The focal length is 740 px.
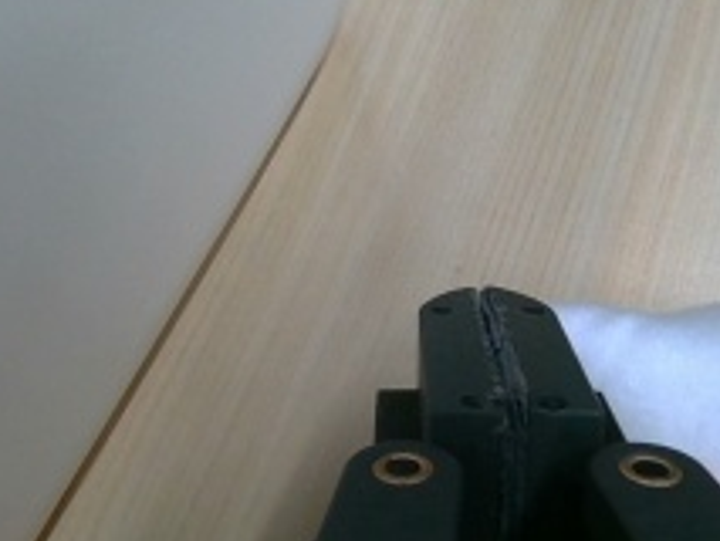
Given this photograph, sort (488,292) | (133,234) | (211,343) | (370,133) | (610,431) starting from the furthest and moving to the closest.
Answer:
(370,133)
(211,343)
(133,234)
(488,292)
(610,431)

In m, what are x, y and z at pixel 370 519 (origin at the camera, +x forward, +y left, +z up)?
(0.065, -0.001, -0.022)

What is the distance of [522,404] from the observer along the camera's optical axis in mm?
80

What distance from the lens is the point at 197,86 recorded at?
0.447 feet

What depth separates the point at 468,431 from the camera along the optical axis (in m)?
0.079

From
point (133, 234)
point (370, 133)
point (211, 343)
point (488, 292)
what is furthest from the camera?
point (370, 133)

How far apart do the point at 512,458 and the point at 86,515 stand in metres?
0.096

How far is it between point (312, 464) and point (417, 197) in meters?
0.063

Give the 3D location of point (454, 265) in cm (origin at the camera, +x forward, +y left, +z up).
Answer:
(15.6, -2.0, 0.1)

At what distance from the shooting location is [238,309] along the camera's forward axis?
0.515 feet

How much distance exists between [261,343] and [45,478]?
0.047 meters

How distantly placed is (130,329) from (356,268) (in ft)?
0.155

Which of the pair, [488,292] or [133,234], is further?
[133,234]

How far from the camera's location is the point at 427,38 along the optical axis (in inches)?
7.37

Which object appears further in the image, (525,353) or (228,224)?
(228,224)

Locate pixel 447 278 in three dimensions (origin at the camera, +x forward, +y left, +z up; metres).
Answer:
(0.155, -0.019, -0.002)

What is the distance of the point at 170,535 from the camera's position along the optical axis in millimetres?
137

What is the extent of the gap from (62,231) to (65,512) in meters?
0.058

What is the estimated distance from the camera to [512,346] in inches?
3.56

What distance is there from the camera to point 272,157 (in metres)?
0.174

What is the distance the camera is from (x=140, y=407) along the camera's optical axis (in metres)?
0.149

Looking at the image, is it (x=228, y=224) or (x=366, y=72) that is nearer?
(x=228, y=224)

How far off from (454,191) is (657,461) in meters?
0.101
